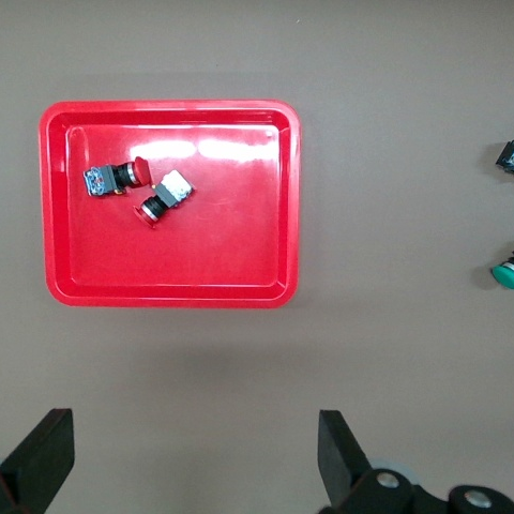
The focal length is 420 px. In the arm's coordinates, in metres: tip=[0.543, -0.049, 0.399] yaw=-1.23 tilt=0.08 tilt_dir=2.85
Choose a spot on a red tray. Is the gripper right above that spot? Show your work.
Red tray: pixel (224, 248)
Spot straight below the gripper: (230, 262)
Gap right in the picture ~ -0.009 m
Gap up in the picture ~ 0.018 m
Picture right, in the arm's axes = (cos(yaw), sin(yaw)) = (cos(-1.23), sin(-1.23)) = (0.334, -0.942)
Picture up, in the arm's axes = (-sin(yaw), cos(yaw)) = (0.942, 0.334)
Move = gap right * picture right + gap up * picture up = -0.009 * (0.334, -0.942) + 0.018 * (0.942, 0.334) = (0.014, 0.014) m
Goal = tip + move = (0.543, -0.049) + (0.014, 0.014) = (0.557, -0.035) m
Length of the move = sqrt(0.014**2 + 0.014**2) = 0.01980 m
Lined up (within 0.02 m)? 0.01980 < 0.02, so yes
